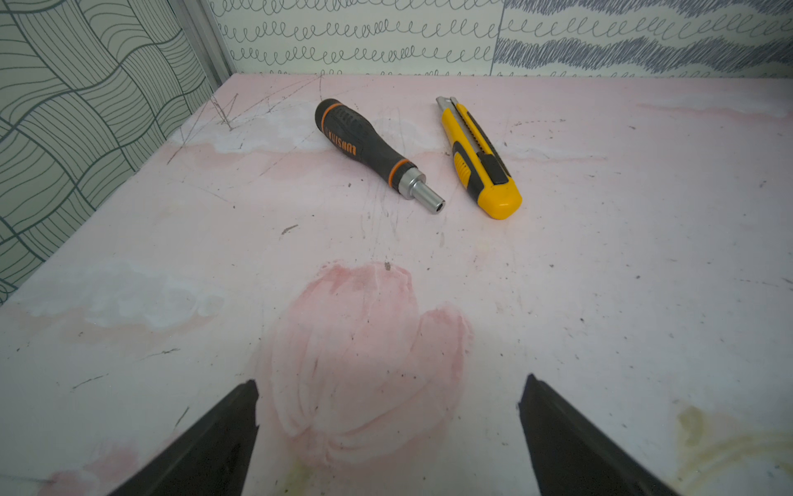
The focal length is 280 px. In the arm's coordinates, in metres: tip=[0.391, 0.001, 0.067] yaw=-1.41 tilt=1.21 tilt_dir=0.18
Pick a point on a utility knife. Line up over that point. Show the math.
Utility knife: at (476, 158)
Going straight down, the gripper lands at: (398, 431)
Offset right in the image ≈ 0.069 m
Offset up in the image ≈ 0.170 m
Image right, in the arm's axes = (cos(yaw), sin(yaw)) = (cos(-1.41), sin(-1.41)) = (0.160, -0.987)
Image up, in the arm's axes = (-sin(yaw), cos(yaw)) = (0.987, 0.160)
Move = offset right × image right + offset up × image up = 0.069 × (0.160, -0.987) + 0.170 × (0.987, 0.160) = (0.179, -0.041) m
Goal = tip + move = (0.391, 0.001) + (0.179, -0.041) = (0.570, -0.040) m
Length of the move = √(0.179² + (-0.041)²) = 0.184 m
Already lined up (within 0.02 m)? 0.184 ≥ 0.02, so no
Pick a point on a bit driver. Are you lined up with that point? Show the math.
Bit driver: at (364, 141)
Going straight down, the gripper lands at: (398, 431)
Offset right in the image ≈ -0.022 m
Offset up in the image ≈ 0.188 m
Image right, in the arm's axes = (cos(yaw), sin(yaw)) = (cos(-1.41), sin(-1.41)) = (0.160, -0.987)
Image up, in the arm's axes = (-sin(yaw), cos(yaw)) = (0.987, 0.160)
Move = offset right × image right + offset up × image up = -0.022 × (0.160, -0.987) + 0.188 × (0.987, 0.160) = (0.182, 0.052) m
Goal = tip + move = (0.391, 0.001) + (0.182, 0.052) = (0.573, 0.053) m
Length of the move = √(0.182² + 0.052²) = 0.189 m
Lined up (within 0.02 m)? 0.189 ≥ 0.02, so no
